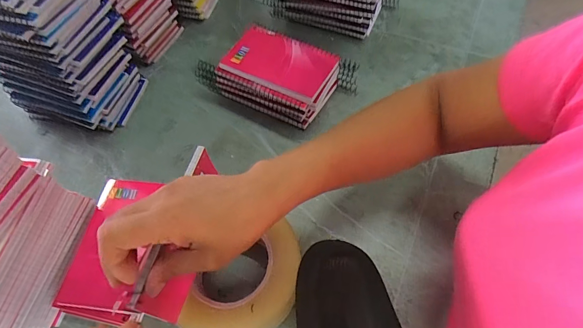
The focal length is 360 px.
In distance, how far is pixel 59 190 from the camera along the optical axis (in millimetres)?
333

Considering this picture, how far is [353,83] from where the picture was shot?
477 millimetres

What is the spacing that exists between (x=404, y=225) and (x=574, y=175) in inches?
8.15

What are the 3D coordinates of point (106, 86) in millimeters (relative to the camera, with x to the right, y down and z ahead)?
(-233, -97, 446)

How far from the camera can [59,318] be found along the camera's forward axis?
356 mm

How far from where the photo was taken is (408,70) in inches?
19.71

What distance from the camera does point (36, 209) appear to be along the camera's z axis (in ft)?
1.027

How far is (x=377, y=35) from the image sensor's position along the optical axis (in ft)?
1.773

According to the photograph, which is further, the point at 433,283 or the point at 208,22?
the point at 208,22

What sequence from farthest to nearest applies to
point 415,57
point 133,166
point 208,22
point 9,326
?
1. point 208,22
2. point 415,57
3. point 133,166
4. point 9,326

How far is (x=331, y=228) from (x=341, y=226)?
0.012 meters

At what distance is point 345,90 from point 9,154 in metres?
0.373

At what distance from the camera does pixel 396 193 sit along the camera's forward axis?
0.408 m

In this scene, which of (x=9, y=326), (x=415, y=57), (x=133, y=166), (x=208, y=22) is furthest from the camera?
(x=208, y=22)

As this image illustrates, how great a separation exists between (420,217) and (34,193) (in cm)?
37.3

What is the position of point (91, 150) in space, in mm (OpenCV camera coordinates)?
(-259, -17, 460)

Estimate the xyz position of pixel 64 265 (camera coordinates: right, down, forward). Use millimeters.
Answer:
(-228, 102, 356)

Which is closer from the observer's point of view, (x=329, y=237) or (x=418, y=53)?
(x=329, y=237)

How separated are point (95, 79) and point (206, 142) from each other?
0.148 metres

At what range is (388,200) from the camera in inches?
15.94

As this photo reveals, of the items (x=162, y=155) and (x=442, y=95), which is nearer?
(x=442, y=95)

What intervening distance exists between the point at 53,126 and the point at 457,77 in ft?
1.648

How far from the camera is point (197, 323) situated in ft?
0.986
